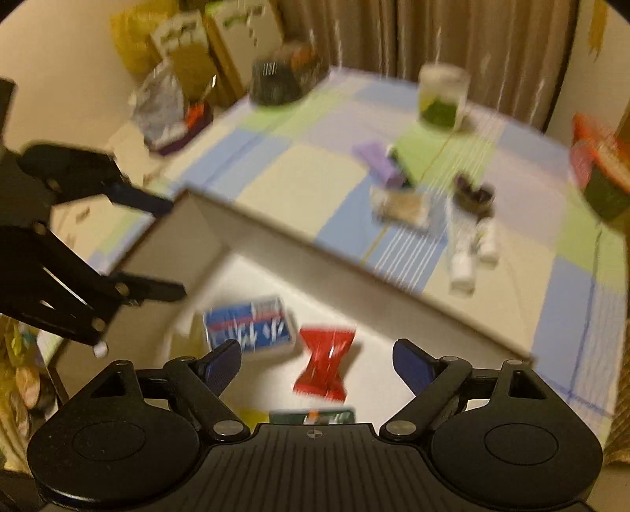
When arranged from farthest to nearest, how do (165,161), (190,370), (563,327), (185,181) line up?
(165,161) > (185,181) > (563,327) > (190,370)

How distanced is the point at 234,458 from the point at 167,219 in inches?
10.43

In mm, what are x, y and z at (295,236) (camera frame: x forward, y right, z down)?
(212, -13, -26)

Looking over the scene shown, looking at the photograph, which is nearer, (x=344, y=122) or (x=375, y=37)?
(x=344, y=122)

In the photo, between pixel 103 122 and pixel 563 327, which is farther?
pixel 103 122

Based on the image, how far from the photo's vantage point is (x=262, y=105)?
503 millimetres

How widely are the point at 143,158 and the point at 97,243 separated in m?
0.764

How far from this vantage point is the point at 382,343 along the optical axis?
27.2 centimetres

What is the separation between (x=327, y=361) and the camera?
0.249m

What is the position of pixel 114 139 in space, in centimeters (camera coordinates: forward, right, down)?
(117.8, -105.1, -70.1)

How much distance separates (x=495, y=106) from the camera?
3.409 ft

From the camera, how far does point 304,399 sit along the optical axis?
26.1 centimetres

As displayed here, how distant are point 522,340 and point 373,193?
9.72 inches

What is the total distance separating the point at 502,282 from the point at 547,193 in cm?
19.3

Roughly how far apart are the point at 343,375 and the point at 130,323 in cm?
22.7

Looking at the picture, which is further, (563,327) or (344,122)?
(344,122)

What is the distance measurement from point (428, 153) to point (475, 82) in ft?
3.618

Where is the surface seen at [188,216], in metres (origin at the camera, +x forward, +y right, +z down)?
(0.283, -0.129, -0.057)

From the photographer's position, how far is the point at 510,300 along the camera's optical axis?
0.271m

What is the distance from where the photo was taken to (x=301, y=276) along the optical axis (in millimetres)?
267

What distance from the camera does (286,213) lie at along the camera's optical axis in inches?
14.73

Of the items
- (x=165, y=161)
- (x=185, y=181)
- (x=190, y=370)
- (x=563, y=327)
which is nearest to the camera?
(x=190, y=370)

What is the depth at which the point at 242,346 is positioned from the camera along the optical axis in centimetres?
24.7
